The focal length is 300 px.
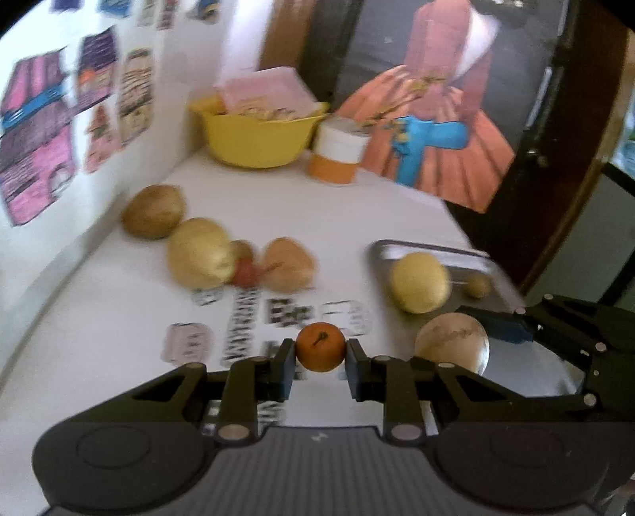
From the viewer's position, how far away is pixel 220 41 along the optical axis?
0.37 meters

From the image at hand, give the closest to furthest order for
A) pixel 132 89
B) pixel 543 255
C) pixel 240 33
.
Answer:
pixel 132 89 < pixel 240 33 < pixel 543 255

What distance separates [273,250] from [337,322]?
0.259 feet

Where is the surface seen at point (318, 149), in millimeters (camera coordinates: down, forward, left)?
(-199, 433, 1)

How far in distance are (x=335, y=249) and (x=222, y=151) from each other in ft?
0.78

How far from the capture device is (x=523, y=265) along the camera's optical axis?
0.81 metres

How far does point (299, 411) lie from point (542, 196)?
0.99m

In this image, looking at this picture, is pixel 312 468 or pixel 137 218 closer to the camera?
pixel 312 468

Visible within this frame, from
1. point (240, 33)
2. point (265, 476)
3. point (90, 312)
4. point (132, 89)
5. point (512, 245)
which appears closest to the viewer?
point (265, 476)

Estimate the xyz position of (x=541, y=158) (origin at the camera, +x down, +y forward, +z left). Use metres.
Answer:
(-0.375, 0.684, -0.707)

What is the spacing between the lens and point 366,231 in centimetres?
37.3

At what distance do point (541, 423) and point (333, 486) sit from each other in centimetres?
5.1

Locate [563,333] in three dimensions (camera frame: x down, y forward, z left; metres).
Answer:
(0.033, 0.125, -0.142)

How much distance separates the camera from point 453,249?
0.37 m

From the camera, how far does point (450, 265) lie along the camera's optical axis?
0.36 metres

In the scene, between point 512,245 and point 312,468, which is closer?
point 312,468

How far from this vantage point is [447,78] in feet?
2.00

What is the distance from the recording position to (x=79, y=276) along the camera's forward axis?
19.4cm

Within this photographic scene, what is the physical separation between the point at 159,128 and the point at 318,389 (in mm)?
340

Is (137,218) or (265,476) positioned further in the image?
(137,218)

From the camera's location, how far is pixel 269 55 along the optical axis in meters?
0.43

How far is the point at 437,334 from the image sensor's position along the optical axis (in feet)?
0.53

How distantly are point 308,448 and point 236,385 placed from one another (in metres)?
0.04
